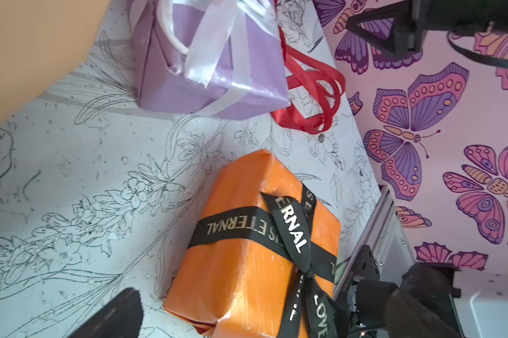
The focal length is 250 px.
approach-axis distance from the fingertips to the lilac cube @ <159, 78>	131 mm
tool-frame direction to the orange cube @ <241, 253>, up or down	down
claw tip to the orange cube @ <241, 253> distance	87 mm
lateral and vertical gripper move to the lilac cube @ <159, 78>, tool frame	79 mm to the left, 55 mm up
